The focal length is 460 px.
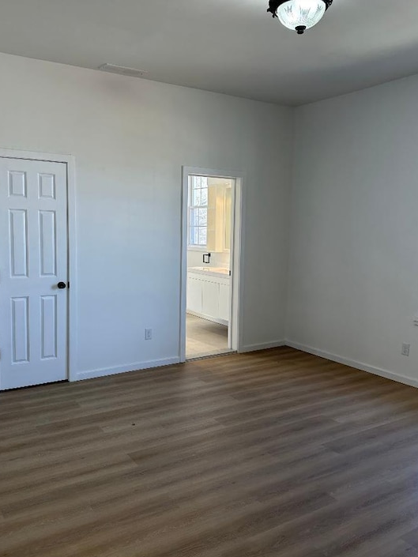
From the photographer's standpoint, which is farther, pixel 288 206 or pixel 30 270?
pixel 288 206

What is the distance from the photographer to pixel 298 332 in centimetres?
600

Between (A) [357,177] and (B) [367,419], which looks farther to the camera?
(A) [357,177]

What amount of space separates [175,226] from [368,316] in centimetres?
232

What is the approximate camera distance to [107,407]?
12.9 feet

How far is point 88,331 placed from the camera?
4571 millimetres

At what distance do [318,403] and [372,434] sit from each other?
0.67 m

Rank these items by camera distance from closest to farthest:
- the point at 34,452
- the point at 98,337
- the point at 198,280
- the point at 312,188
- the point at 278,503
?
the point at 278,503 < the point at 34,452 < the point at 98,337 < the point at 312,188 < the point at 198,280

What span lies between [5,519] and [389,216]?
425 cm

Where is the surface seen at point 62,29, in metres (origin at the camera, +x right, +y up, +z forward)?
(-1.09, 1.85, 3.39)

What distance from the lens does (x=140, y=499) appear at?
104 inches

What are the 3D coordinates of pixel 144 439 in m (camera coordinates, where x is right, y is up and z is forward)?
(-0.47, -1.17, 3.36)

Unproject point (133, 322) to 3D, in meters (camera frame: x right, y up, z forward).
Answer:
(-0.79, -0.47, 4.85)

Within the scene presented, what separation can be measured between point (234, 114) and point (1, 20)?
274 centimetres

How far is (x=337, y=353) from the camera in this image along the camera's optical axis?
5.47 metres

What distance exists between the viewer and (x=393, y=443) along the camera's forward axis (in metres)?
3.44

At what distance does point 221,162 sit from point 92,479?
3647 mm

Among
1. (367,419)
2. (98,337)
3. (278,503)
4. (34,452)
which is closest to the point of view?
(278,503)

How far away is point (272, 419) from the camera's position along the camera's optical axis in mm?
3810

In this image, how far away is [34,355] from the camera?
14.1ft

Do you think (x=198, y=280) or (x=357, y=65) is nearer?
(x=357, y=65)

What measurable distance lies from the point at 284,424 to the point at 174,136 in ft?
10.1

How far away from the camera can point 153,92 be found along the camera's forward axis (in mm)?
4695
